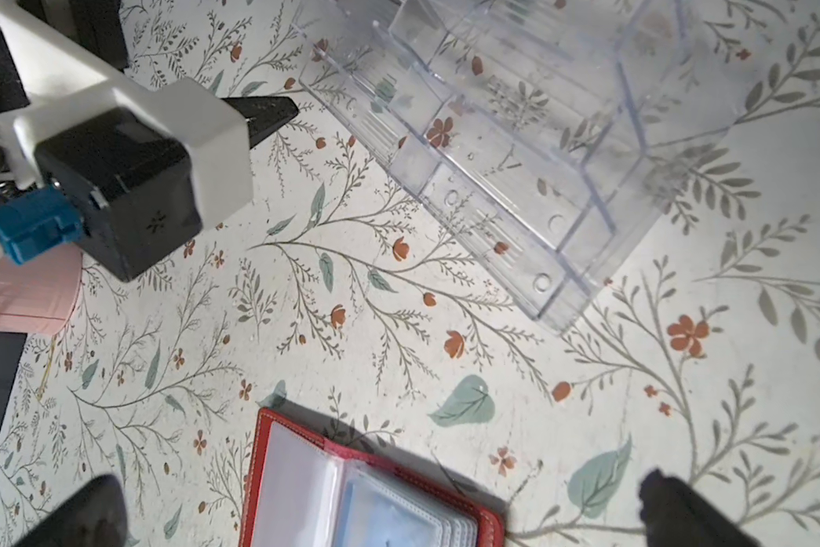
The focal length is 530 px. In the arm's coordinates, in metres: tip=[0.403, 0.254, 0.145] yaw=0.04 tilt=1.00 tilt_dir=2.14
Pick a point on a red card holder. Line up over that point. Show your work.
Red card holder: at (490, 525)
Spot straight below the gripper: (621, 465)
Offset right in the image ≈ -0.052 m
Offset up in the image ≈ -0.023 m
Image right, in the arm's axes = (cos(yaw), sin(yaw)) = (cos(0.04), sin(0.04)) = (0.999, 0.040)
Image up, in the arm's axes = (-sin(yaw), cos(yaw)) = (-0.040, 0.999)
Move = offset right · image right + offset up · image up = -0.052 · (0.999, 0.040) + (-0.023) · (-0.040, 0.999) = (-0.051, -0.025) m
Goal = tip + move = (0.403, 0.254) + (-0.051, -0.025) = (0.352, 0.229) m
Length of the move = √((-0.051)² + (-0.025)²) = 0.057 m
Lined up before moving (within 0.02 m)? 0.057 ≥ 0.02, so no
